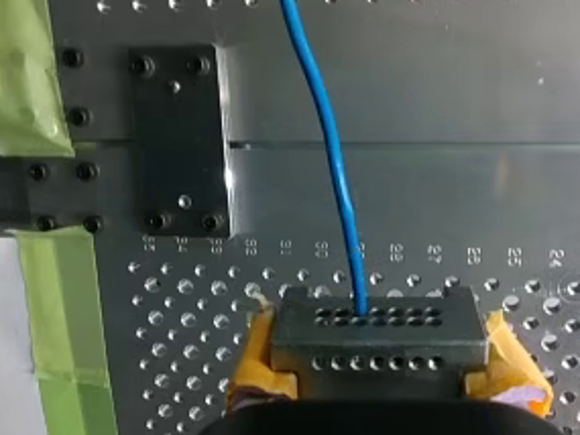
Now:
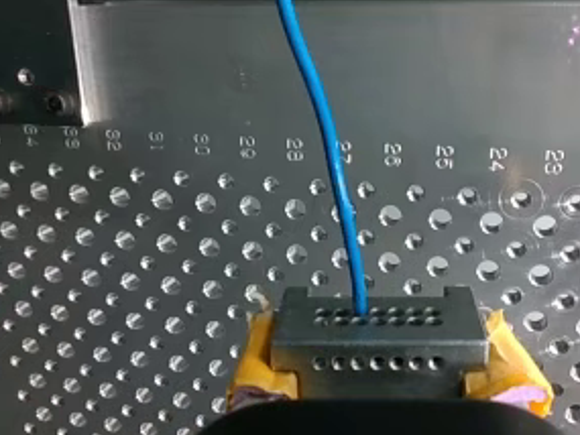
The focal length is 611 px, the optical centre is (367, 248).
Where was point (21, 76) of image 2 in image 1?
[181, 201]
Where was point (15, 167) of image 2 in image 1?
[166, 268]
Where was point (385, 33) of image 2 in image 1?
[469, 168]
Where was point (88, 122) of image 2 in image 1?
[233, 235]
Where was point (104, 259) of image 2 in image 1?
[236, 338]
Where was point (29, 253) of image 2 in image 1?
[172, 335]
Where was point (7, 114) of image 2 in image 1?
[167, 229]
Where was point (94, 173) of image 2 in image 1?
[233, 272]
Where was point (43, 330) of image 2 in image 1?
[178, 398]
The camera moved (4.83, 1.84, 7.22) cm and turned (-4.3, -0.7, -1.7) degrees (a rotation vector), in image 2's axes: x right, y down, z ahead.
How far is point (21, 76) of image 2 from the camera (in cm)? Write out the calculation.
Match in image 1: (181, 201)
Lens distortion: small
With the camera's turn undone = (181, 201) rotated by (4.3, 0.7, 1.7) degrees = (190, 149)
Disparity in x = 190 - 21 = 169 px
Pixels from centre = 190 - 367 = -177 px
Depth = (focal length * move right - pixels from centre * move ahead) / disparity = (611 * 4.83 - (-177) * 7.22) / 169 = (2951.13 - (-1277.94)) / 169 = 4229.07 / 169 = 25.0 cm
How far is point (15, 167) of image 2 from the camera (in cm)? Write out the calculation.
Match in image 1: (166, 268)
Lens distortion: small
With the camera's turn undone = (166, 268) rotated by (4.3, 0.7, 1.7) degrees = (174, 216)
Disparity in x = 174 - 15 = 159 px
Pixels from centre = 174 - 367 = -193 px
Depth = (focal length * move right - pixels from centre * move ahead) / disparity = (611 * 4.83 - (-193) * 7.22) / 159 = (2951.13 - (-1393.46)) / 159 = 4344.59 / 159 = 27.3 cm
